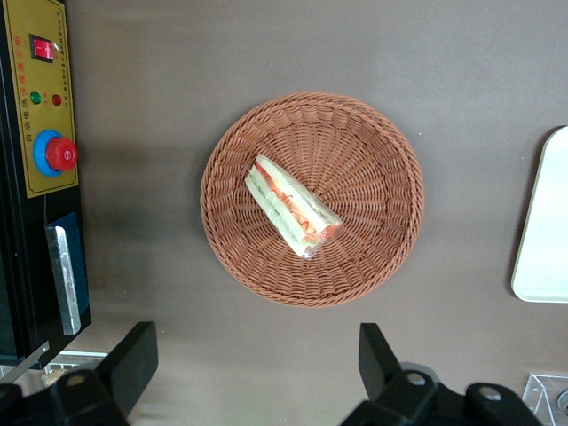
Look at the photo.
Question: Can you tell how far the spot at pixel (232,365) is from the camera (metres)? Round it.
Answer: Roughly 0.60 metres

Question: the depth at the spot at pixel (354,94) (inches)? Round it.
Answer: Roughly 18 inches

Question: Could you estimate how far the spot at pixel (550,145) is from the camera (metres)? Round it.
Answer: Roughly 0.47 metres

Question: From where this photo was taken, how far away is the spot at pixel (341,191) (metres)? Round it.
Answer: Roughly 0.48 metres

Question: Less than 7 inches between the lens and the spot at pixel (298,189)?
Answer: No

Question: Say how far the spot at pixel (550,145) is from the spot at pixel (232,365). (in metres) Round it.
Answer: Roughly 0.59 metres

